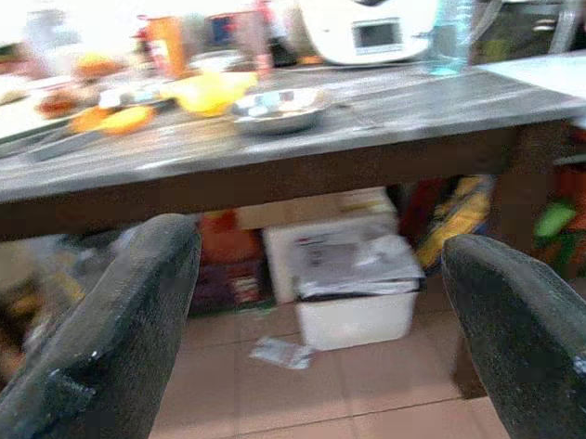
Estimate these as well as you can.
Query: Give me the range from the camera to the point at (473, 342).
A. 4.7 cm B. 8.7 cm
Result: B
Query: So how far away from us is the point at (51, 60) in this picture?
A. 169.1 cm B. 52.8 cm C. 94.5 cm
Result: C
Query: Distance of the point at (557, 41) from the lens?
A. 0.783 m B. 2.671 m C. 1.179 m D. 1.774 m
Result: A
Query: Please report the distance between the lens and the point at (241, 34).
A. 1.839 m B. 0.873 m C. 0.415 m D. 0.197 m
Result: B
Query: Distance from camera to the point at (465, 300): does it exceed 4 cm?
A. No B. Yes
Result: B
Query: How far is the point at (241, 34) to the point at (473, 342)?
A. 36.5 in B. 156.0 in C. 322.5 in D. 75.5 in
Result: A
